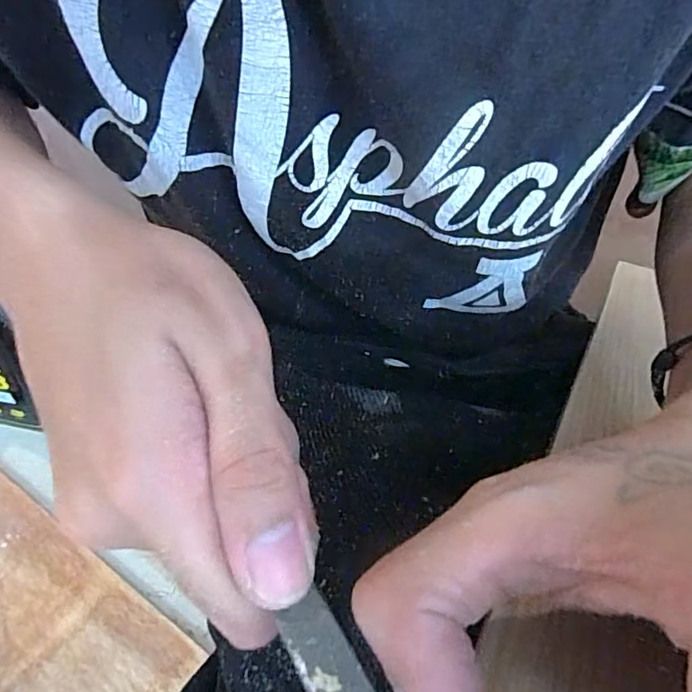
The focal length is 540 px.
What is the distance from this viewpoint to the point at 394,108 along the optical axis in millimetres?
184

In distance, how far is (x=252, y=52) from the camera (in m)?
0.180

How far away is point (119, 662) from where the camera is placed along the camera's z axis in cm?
50.7

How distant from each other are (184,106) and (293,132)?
0.045 meters

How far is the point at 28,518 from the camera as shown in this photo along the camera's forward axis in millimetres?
596

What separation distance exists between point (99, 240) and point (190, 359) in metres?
0.049

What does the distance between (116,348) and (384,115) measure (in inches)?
4.91

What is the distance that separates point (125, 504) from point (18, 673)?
1.802 feet

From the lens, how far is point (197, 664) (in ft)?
1.721

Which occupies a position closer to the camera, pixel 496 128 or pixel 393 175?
pixel 496 128

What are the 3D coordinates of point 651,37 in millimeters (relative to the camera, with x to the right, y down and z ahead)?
(89, -92, 171)

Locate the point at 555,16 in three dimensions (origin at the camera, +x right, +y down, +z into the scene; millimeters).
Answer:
(61, -98, 169)

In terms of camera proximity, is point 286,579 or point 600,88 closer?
point 286,579

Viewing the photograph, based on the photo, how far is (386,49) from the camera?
172 millimetres

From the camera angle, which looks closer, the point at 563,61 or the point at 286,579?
the point at 286,579

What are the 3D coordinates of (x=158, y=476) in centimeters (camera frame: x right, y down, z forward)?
(-4.0, 2.7, 10.9)

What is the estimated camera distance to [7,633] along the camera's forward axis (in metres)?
0.509

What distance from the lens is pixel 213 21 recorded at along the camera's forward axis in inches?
6.80

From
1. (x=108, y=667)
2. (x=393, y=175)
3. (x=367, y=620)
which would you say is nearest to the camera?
(x=367, y=620)

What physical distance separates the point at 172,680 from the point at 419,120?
0.547 meters

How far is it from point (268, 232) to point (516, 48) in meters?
0.122

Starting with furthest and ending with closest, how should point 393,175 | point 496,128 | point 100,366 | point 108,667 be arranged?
point 108,667
point 393,175
point 496,128
point 100,366

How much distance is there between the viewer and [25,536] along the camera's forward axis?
58.0cm
